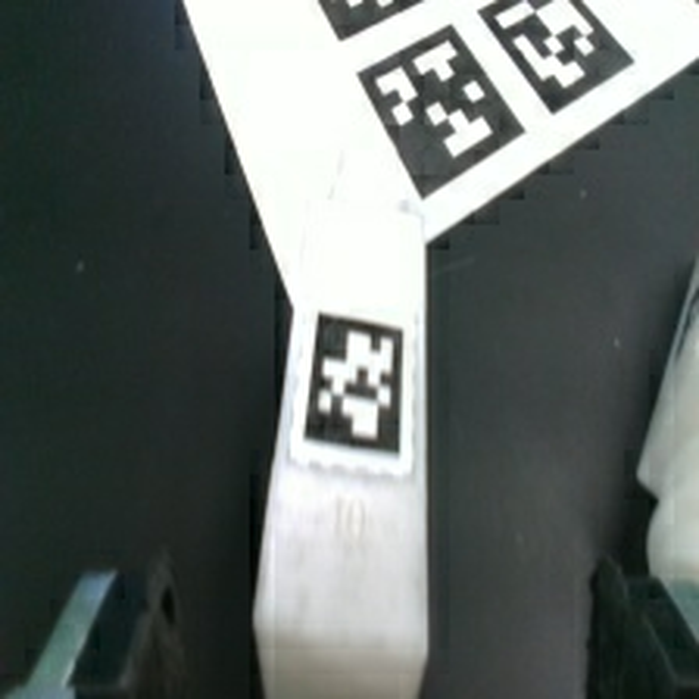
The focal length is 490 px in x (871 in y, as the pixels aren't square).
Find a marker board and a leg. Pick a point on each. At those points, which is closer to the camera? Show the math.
Marker board: pixel (313, 79), depth ≈ 19.4 cm
Leg: pixel (351, 438), depth ≈ 9.7 cm
Compare the depths: 9.7 < 19.4
Closer: leg
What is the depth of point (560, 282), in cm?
15.8
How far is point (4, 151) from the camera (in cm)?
17.2
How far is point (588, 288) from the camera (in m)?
0.158
